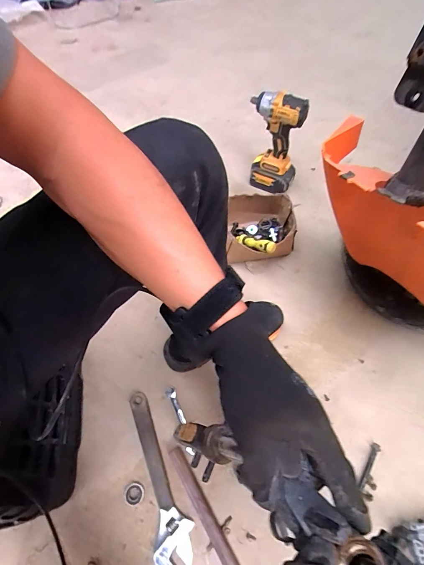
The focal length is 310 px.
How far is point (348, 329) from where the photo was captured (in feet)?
2.415

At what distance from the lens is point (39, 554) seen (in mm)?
526

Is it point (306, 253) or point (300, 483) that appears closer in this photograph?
point (300, 483)

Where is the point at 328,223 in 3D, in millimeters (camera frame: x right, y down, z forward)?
(334, -168, 879)

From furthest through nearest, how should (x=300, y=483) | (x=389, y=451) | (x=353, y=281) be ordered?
(x=353, y=281) → (x=389, y=451) → (x=300, y=483)

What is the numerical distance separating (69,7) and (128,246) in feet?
7.040

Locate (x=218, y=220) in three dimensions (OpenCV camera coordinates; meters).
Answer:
(0.009, -0.078, 0.388)

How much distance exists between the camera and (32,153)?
218mm

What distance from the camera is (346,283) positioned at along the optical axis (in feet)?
2.481

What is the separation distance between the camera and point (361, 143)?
1.137 meters

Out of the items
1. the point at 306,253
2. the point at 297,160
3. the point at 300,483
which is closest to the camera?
the point at 300,483

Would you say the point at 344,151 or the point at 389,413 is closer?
the point at 344,151

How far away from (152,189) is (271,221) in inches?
26.21

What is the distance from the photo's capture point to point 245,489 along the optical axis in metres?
0.552

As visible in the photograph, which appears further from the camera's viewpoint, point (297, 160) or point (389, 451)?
point (297, 160)

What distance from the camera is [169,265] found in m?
0.235

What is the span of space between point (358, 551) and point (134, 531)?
0.475m

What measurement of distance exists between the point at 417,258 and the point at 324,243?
322 millimetres

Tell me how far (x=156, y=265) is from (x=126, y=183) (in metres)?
0.064

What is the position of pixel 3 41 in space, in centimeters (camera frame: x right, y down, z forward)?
(-12.3, -14.2, 18.0)

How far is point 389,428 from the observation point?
2.039ft

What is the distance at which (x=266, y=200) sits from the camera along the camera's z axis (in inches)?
32.61

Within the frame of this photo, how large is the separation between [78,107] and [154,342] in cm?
54.9
